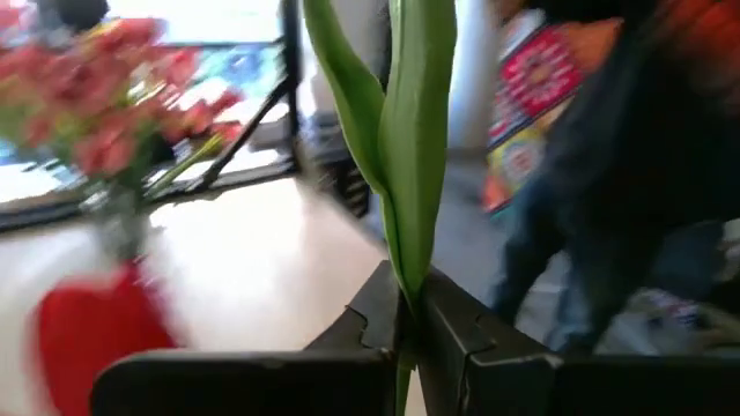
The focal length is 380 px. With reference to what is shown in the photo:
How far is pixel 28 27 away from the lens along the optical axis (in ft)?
0.941

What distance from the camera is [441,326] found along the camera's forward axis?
0.241 ft

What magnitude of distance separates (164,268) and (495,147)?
1.999m

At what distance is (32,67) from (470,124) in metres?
3.393

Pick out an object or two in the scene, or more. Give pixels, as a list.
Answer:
- small red vase (94, 335)

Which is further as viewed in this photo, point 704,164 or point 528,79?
point 528,79

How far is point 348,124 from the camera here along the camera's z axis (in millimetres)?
95

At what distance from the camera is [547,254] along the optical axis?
3.414ft

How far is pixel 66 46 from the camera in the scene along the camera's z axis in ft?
0.931

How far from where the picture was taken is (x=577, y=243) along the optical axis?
0.895m

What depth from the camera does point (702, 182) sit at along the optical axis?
2.271 ft

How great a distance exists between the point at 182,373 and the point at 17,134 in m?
0.393

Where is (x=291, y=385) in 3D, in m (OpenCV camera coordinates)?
(-0.008, 0.016, 0.035)

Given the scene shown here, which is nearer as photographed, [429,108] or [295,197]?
[429,108]

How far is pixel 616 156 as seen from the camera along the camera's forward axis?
74.1 centimetres

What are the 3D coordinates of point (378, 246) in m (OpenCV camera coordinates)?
(0.009, 0.062, 0.675)

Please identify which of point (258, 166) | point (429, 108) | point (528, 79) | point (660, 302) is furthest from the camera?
point (528, 79)

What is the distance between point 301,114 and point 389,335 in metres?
0.880
